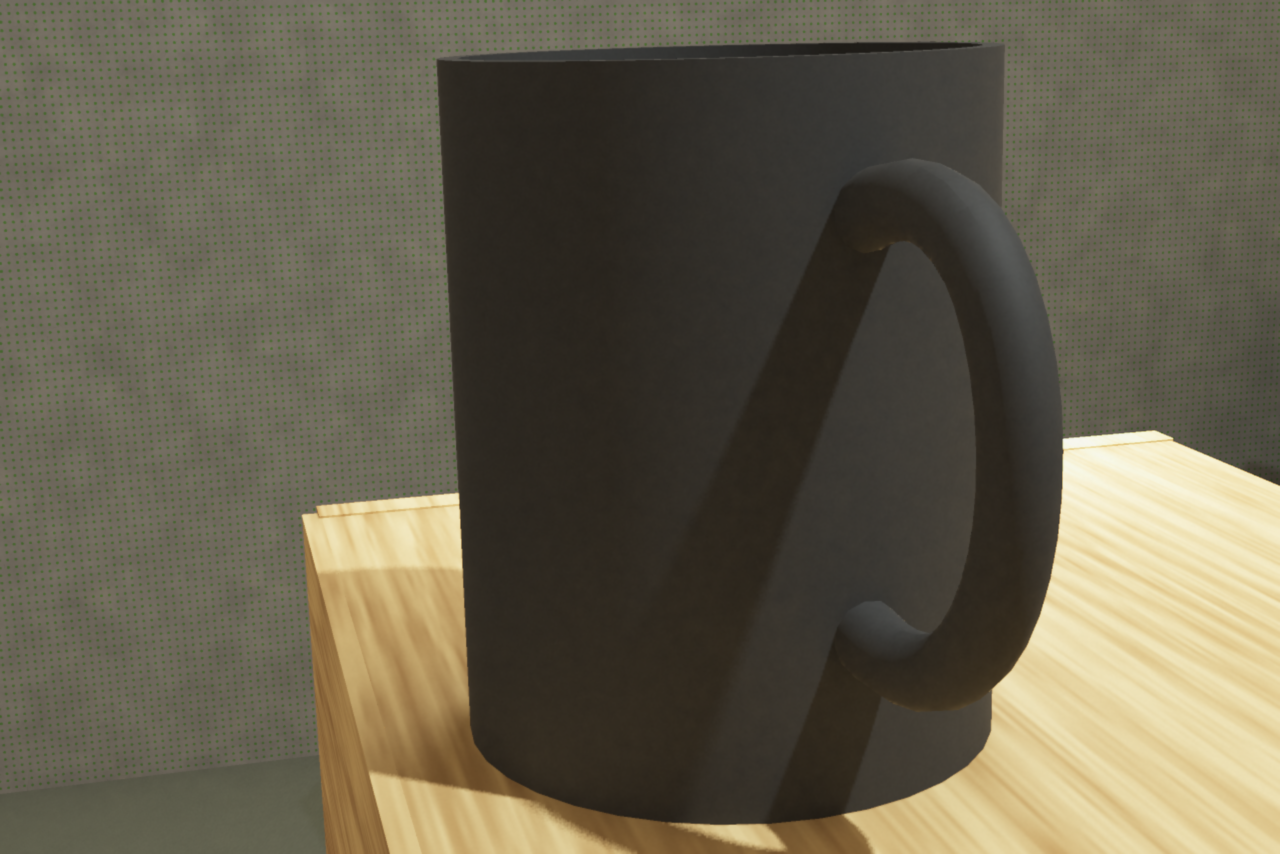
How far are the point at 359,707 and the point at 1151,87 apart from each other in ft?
9.477

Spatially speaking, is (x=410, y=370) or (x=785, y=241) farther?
(x=410, y=370)

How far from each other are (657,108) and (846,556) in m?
0.063

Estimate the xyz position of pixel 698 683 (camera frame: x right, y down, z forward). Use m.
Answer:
(0.008, 0.034, 0.236)

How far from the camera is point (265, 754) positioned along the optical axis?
283.2 centimetres

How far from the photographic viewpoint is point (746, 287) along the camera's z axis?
224mm

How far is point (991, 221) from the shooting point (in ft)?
0.664

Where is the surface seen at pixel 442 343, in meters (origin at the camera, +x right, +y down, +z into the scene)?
(-0.304, -0.129, 2.762)

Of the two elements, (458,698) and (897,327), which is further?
(458,698)

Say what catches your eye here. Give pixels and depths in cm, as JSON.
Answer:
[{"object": "mug", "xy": [742, 421], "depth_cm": 22.8}]

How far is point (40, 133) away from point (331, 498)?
684 mm

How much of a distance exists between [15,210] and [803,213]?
2.531m

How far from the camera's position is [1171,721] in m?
0.271

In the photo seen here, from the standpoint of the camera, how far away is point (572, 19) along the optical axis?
2705mm

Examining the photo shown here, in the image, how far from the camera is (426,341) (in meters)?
2.755

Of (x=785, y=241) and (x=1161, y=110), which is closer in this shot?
(x=785, y=241)

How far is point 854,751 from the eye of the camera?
24.1 cm

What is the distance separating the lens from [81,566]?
106.21 inches
